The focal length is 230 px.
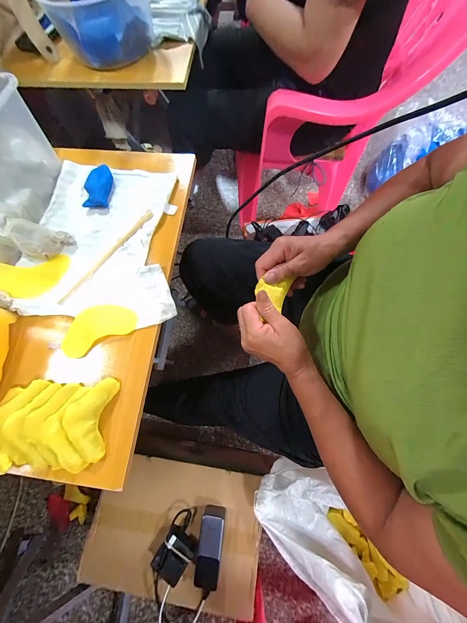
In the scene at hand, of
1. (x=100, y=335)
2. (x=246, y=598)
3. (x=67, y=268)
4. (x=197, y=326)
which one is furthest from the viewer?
(x=197, y=326)

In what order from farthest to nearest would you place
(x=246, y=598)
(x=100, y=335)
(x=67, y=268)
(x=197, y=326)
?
1. (x=197, y=326)
2. (x=246, y=598)
3. (x=67, y=268)
4. (x=100, y=335)

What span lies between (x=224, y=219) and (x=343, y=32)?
2.092ft

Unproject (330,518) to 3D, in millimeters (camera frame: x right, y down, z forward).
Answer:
(224, 478, 523)

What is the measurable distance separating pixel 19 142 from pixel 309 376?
597 millimetres

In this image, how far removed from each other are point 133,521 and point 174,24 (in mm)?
1178

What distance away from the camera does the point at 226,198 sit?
1.042 m

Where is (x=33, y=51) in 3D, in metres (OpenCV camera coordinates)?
(-0.463, -0.600, 0.524)

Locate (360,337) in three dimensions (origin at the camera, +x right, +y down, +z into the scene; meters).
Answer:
(0.125, 0.025, 0.222)

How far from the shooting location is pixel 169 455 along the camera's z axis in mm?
617

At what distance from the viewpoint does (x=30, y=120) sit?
1.295 feet

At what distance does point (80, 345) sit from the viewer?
360 millimetres

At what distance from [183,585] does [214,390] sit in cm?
44.6

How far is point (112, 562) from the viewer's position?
1.738ft

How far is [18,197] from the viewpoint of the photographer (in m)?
0.395

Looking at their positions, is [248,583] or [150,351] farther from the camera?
[248,583]

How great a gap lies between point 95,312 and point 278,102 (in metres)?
0.570

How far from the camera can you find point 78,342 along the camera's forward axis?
0.361 meters

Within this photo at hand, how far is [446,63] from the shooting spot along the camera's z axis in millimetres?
421

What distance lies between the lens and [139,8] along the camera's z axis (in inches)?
20.07

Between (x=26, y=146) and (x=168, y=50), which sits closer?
(x=26, y=146)

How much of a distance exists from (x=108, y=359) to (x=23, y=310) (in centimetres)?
17.3

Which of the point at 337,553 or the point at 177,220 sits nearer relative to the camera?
the point at 177,220
